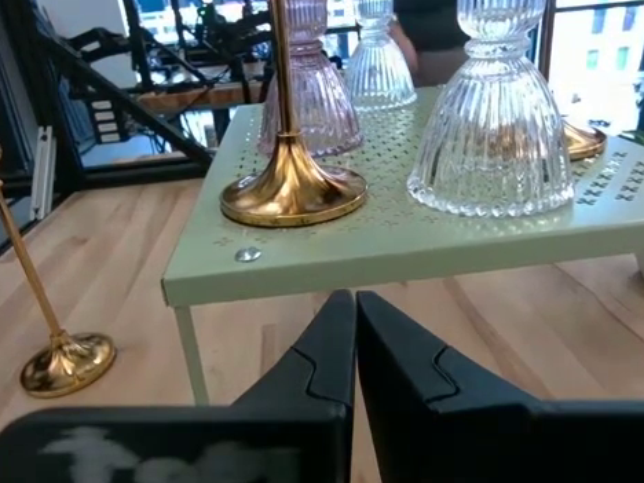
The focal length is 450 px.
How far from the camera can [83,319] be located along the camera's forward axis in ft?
1.313

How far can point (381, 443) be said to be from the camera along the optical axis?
0.083 metres

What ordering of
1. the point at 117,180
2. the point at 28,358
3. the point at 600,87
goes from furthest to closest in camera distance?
1. the point at 600,87
2. the point at 117,180
3. the point at 28,358

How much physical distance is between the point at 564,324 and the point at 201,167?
571 millimetres

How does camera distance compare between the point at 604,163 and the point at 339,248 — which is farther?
the point at 604,163

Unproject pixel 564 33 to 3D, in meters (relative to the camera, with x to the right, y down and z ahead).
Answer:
(1.976, -1.690, 3.614)

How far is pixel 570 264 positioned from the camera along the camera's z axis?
41.6cm

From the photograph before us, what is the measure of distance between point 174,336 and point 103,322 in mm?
76

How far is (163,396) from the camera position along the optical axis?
0.309m

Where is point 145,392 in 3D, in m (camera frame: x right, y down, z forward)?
(-0.125, 0.107, 0.314)

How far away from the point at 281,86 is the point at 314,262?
0.258 feet

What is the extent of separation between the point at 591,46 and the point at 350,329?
438.4 cm

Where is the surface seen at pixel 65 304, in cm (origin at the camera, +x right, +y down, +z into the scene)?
(-24.5, 6.0, 42.3)

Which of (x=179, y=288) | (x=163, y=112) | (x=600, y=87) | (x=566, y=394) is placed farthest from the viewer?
(x=600, y=87)

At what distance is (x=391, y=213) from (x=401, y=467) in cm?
12.0

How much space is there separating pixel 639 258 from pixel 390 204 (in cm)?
30.9

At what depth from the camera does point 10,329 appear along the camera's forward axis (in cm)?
39.4

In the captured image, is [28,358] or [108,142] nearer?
[28,358]

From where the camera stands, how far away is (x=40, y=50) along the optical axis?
2.059ft

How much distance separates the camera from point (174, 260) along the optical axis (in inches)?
6.31

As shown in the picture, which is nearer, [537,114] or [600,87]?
[537,114]

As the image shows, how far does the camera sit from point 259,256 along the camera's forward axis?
15.9 cm

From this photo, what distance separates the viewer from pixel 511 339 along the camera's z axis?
0.333 metres
